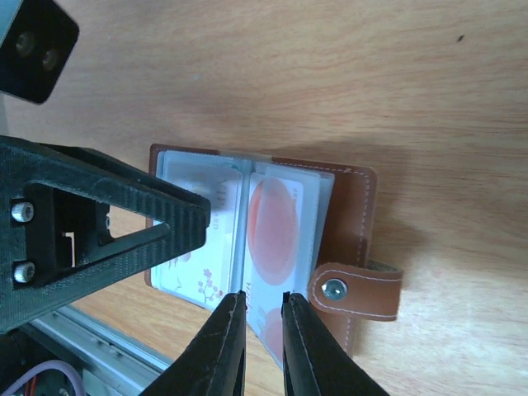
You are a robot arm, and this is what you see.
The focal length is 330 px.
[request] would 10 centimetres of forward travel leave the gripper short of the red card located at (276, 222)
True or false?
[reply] false
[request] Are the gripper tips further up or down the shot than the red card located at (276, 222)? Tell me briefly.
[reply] The gripper tips are further down in the shot.
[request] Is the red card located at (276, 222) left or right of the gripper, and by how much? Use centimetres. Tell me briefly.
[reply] Something like 0.6 centimetres to the right.
